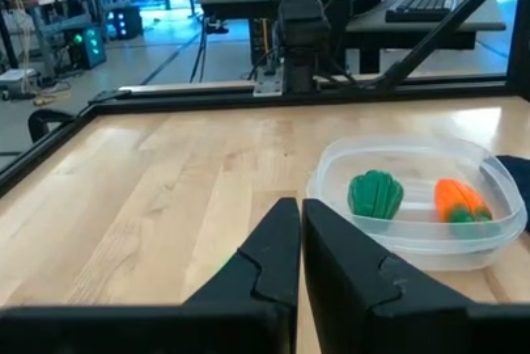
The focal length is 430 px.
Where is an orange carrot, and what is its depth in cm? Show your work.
Position in the image: (459, 198)
Endpoints: (435, 200), (484, 200)
Size in pixels = 484 - 435 = 49 px
True size: about 4.0 cm
Depth = focal length * true size / size in pixels = 430 * 4.0 / 49 = 35.1 cm
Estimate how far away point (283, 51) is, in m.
0.703
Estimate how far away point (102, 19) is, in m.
4.569
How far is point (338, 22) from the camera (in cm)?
102.1
